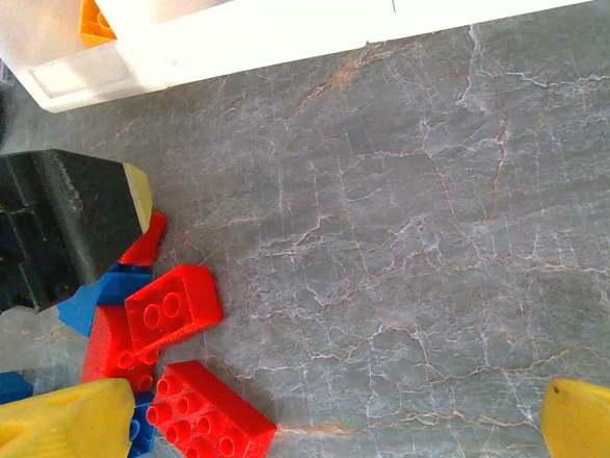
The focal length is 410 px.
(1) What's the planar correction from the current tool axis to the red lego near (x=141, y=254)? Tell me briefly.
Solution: You'd move 11.5 cm to the left and 3.6 cm down.
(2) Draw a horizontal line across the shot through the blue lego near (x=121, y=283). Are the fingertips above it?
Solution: No.
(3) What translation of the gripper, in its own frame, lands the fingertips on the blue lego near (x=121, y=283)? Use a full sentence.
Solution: The gripper should go 12.4 cm to the left, 4.8 cm down and 13.0 cm forward.
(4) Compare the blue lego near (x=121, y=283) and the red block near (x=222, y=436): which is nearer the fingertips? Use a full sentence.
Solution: Measured against the blue lego near (x=121, y=283) and the red block near (x=222, y=436), the gripper tips sit closer to the red block.
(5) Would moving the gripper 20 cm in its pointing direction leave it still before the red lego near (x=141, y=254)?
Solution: no
